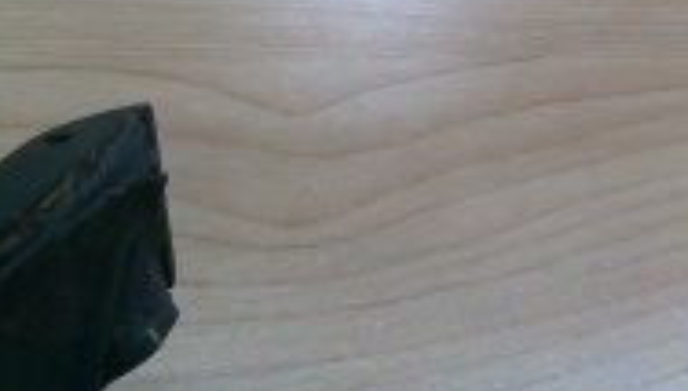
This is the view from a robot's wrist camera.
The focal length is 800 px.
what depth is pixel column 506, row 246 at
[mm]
about 142 mm

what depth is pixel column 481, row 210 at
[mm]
about 146 mm

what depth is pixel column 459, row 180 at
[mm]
about 149 mm

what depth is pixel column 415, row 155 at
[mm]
about 151 mm

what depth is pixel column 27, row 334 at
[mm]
about 71 mm

